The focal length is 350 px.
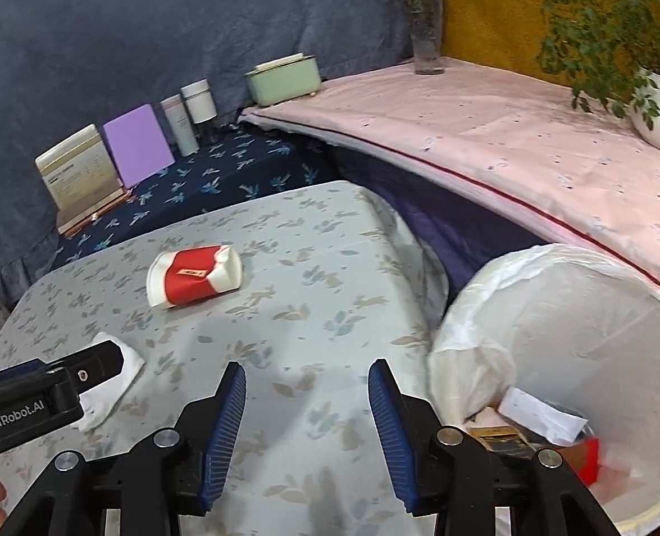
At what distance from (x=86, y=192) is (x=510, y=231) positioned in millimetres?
1047

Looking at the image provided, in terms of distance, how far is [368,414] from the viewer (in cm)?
21.1

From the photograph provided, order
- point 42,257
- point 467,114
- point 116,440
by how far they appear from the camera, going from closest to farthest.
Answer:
1. point 116,440
2. point 467,114
3. point 42,257

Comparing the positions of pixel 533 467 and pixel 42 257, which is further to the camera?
pixel 42 257

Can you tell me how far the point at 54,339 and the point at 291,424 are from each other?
1.203 feet

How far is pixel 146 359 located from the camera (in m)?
0.293

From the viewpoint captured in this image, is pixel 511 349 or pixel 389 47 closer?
pixel 511 349

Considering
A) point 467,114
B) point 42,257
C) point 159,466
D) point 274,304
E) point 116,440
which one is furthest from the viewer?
point 42,257

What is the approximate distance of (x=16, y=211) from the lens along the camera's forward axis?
26.87 inches

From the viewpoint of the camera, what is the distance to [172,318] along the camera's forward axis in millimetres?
331

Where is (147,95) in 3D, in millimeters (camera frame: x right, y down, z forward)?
(-531, -524, 842)

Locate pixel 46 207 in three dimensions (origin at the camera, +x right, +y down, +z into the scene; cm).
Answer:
(-81.4, -19.1, 75.4)

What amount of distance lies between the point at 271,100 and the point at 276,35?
0.867 ft

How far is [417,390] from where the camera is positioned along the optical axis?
0.705 ft

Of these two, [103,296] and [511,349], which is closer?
[511,349]

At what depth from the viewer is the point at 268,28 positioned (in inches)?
34.10

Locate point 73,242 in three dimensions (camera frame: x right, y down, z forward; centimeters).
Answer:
(-60.5, -6.8, 66.5)

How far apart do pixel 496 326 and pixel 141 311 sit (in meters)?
0.371

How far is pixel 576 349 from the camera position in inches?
12.14

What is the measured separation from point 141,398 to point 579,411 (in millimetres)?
470

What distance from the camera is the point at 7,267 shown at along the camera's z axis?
2.271 ft

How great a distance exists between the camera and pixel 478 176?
37.0 centimetres

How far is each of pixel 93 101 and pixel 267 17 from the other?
0.568 meters
